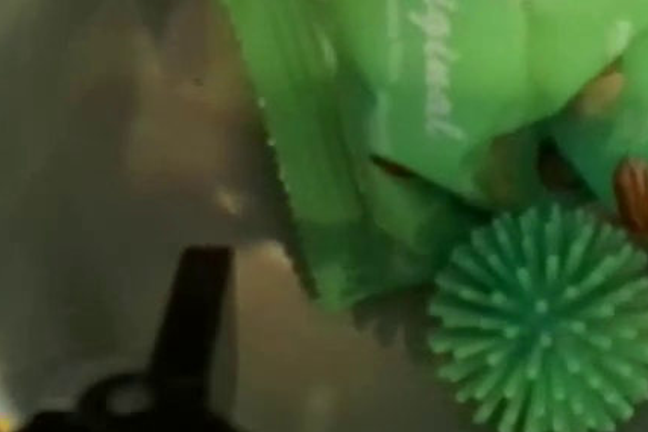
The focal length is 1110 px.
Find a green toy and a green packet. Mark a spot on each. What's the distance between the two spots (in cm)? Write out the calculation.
Green toy: at (551, 325), depth ≈ 17.1 cm
Green packet: at (507, 8), depth ≈ 15.9 cm
Difference in the image plane ≈ 4.8 cm
Depth difference = 17.1 - 15.9 = 1.2 cm
Distance = sqrt(difference in the image plane^2 + depth difference^2) = sqrt(4.8^2 + 1.2^2) = 4.9 cm
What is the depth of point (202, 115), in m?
0.186
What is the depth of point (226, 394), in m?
0.141
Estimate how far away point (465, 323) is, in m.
0.174
